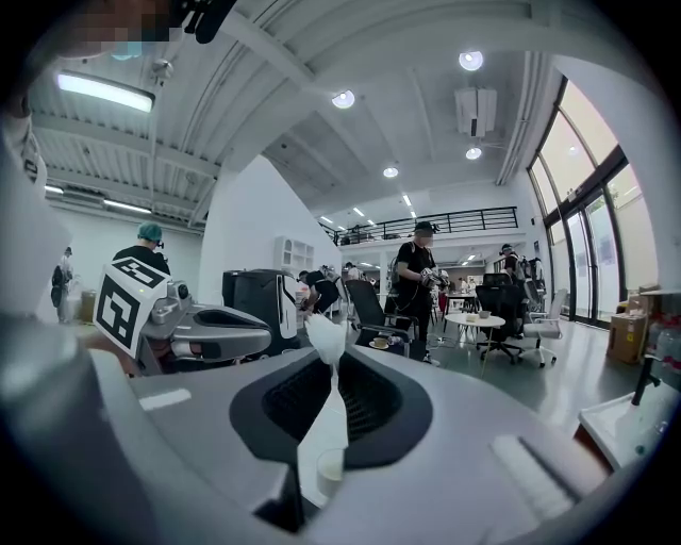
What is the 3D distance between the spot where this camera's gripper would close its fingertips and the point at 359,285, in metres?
1.272

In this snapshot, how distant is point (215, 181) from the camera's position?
1.883 m

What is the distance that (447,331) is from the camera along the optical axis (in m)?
2.555

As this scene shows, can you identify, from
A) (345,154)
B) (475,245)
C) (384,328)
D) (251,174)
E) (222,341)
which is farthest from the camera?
(345,154)

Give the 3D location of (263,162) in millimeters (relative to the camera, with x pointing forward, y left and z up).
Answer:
(2978, 1641, 2294)

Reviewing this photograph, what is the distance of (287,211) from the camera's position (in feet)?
11.517

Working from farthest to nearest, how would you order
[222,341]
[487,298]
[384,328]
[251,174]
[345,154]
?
[345,154] → [251,174] → [487,298] → [384,328] → [222,341]

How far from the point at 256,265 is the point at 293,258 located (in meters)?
0.833

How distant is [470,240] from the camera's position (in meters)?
4.165

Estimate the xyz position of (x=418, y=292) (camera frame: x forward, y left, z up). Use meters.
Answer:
(1.566, -0.835, -0.261)

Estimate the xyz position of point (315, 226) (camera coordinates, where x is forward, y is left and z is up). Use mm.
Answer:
(4235, 617, 1103)

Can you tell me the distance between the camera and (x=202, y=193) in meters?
2.381

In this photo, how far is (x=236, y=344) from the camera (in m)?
0.133

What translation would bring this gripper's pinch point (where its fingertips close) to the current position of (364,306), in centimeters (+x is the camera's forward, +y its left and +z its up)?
(114.5, -21.3, -25.6)

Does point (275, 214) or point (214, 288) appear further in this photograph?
point (275, 214)

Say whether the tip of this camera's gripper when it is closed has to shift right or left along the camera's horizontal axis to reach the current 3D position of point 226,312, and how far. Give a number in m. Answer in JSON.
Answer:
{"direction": "left", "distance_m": 0.129}

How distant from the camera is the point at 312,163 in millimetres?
5472

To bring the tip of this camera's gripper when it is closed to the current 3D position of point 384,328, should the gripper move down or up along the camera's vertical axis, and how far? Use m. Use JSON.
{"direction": "down", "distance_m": 0.346}

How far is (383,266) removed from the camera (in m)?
6.008

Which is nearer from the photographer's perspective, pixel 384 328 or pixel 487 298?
pixel 384 328

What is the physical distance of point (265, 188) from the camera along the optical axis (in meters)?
3.024

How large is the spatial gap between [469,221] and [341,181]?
519.5 cm

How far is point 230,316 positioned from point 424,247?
188.4cm

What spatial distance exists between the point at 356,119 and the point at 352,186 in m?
2.896

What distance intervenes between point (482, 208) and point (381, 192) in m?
3.677

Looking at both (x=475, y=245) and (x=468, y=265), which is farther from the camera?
(x=468, y=265)

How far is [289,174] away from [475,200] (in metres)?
6.880
